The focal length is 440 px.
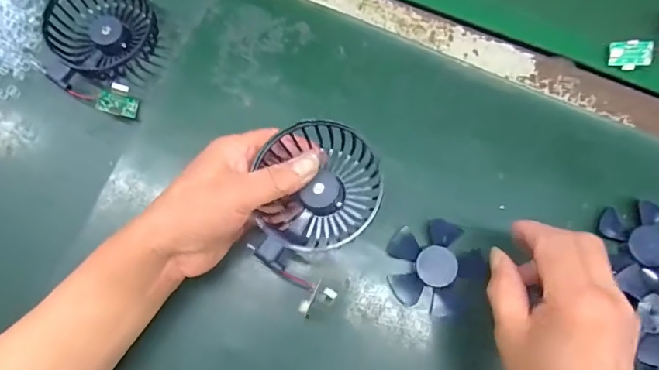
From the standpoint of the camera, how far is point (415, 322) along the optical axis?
34.2 centimetres

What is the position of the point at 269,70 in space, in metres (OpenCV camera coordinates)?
(-0.053, -0.099, 0.380)

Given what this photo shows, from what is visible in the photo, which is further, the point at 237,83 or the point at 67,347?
the point at 237,83

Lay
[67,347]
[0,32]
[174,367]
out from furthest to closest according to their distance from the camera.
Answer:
[0,32]
[174,367]
[67,347]

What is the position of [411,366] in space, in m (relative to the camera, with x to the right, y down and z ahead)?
(0.063, 0.140, 0.339)

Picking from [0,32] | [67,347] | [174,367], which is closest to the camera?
[67,347]

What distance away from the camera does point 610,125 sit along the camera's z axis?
0.381 meters

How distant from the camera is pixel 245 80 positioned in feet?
1.238

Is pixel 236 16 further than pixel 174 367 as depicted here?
Yes

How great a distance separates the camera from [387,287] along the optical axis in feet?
1.129

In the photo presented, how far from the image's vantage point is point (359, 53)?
38.5cm

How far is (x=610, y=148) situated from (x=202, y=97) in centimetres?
34.4

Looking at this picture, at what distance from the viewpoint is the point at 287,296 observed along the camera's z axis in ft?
1.104

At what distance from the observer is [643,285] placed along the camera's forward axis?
341mm

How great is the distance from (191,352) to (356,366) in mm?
125

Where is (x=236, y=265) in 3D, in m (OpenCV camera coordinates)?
(-0.073, 0.063, 0.338)

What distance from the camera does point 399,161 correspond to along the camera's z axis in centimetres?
37.5

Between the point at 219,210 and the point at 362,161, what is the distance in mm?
107

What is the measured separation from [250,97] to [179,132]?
0.067m

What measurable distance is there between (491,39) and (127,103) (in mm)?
320

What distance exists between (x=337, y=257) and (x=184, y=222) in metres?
0.126

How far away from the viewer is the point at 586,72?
1.274 ft

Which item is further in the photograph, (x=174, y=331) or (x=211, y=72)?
(x=211, y=72)
